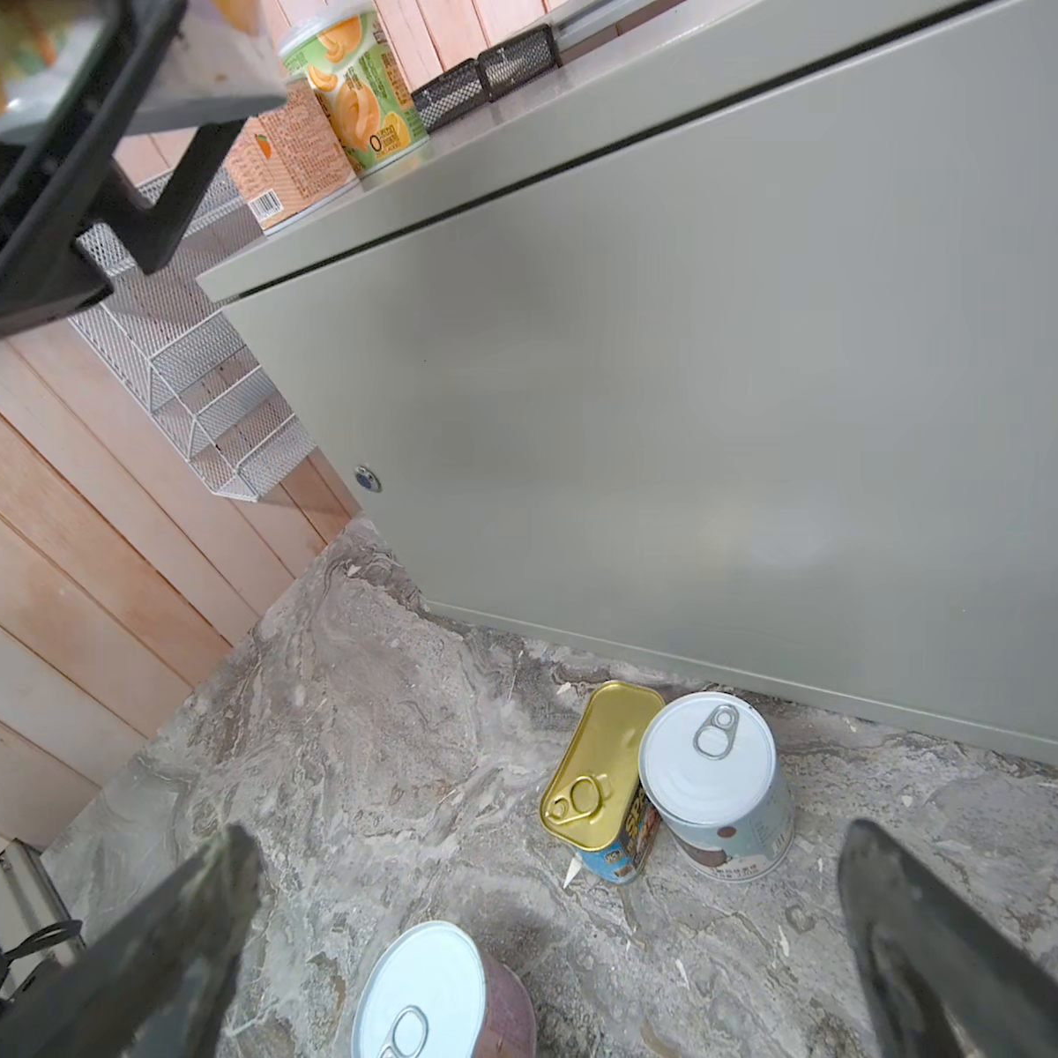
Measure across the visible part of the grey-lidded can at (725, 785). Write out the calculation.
Actual size ~ 6.7 cm
Opposite edges: (656, 806), (779, 769)
Size in the image = sqrt((779 - 656)**2 + (806 - 769)**2) = 128 px
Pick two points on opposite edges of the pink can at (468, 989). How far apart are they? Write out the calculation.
Actual size ~ 8.4 cm
Opposite edges: (364, 989), (525, 989)
Size in the image = 525 - 364 = 161 px
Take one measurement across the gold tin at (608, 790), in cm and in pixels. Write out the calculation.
Actual size ~ 10.3 cm
Opposite edges: (581, 859), (649, 690)
Size in the image = sqrt((649 - 581)**2 + (859 - 690)**2) = 182 px
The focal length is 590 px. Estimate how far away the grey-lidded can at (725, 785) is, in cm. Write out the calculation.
Distance = focal length * actual size / size in the image = 590 * 6.7 / 128 = 30.9 cm
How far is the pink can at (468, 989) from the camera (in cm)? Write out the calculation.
Distance = focal length * actual size / size in the image = 590 * 8.4 / 161 = 30.8 cm
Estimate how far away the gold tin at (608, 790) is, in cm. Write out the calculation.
Distance = focal length * actual size / size in the image = 590 * 10.3 / 182 = 33.4 cm
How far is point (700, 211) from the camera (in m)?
0.217
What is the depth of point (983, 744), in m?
0.324
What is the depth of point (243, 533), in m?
0.817
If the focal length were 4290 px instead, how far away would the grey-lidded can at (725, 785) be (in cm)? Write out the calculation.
Distance = focal length * actual size / size in the image = 4290 * 6.7 / 128 = 224.6 cm
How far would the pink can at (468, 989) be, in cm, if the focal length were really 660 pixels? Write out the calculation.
Distance = focal length * actual size / size in the image = 660 * 8.4 / 161 = 34.4 cm
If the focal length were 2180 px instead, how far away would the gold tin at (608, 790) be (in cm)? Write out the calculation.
Distance = focal length * actual size / size in the image = 2180 * 10.3 / 182 = 123.4 cm
